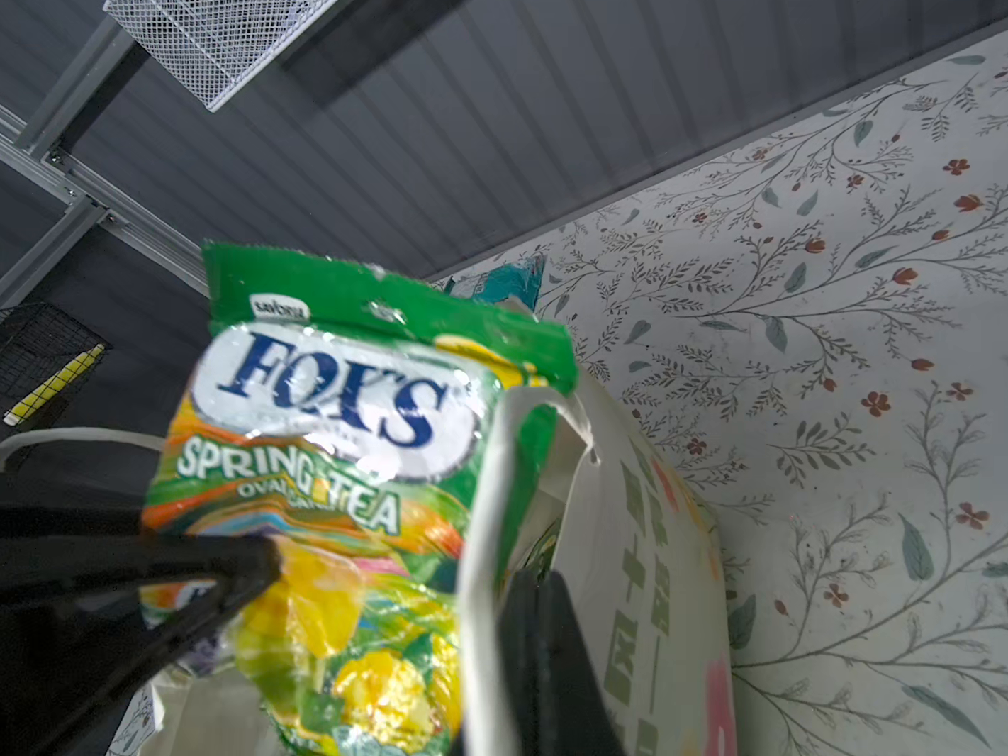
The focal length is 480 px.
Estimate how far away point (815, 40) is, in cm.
50.1
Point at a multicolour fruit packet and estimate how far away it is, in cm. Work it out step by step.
Pixel: (351, 379)
Endpoints: (267, 709), (402, 277)
Size in pixels = sqrt((402 - 267)^2 + (709 - 277)^2) = 453 px
Actual size ≈ 14.0 cm
Depth = focal length * actual size / size in pixels = 480 * 14.0 / 453 = 14.8 cm
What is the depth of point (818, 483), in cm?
32.8
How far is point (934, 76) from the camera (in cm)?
45.0
